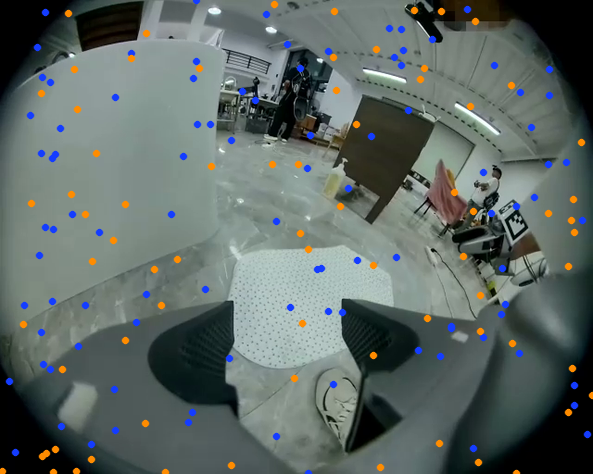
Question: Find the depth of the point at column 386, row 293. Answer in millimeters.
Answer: Approx. 508 mm

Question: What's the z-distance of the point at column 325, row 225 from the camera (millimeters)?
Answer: Approx. 746 mm

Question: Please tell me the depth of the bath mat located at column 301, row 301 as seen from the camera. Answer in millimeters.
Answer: Approx. 407 mm

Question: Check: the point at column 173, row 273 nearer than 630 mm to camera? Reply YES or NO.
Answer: YES

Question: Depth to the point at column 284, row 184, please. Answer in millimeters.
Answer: Approx. 995 mm

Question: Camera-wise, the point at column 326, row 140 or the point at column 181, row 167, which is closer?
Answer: The point at column 181, row 167

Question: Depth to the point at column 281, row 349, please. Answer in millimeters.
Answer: Approx. 295 mm

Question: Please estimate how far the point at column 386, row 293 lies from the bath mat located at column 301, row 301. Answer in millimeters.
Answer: Approx. 393 mm

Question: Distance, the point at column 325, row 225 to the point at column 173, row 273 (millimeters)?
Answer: Approx. 700 mm

